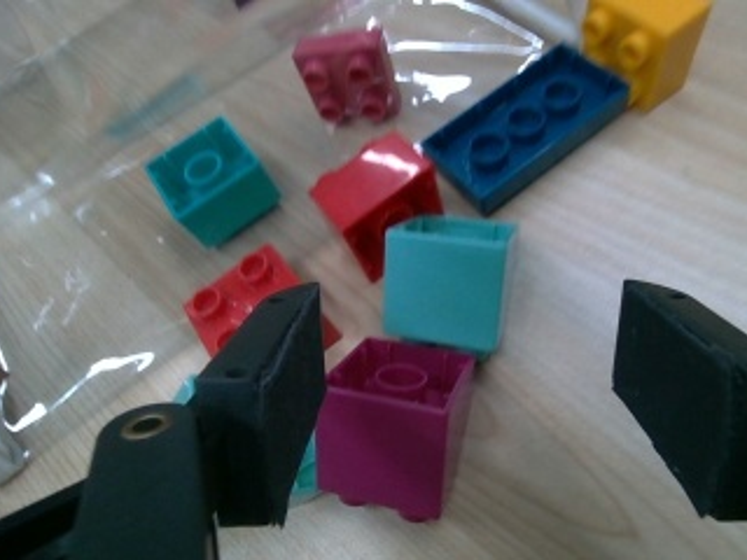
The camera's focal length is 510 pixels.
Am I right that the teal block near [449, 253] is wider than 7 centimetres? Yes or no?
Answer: no
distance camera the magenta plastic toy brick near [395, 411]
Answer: approx. 11 centimetres
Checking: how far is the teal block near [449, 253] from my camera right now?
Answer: approx. 13 centimetres
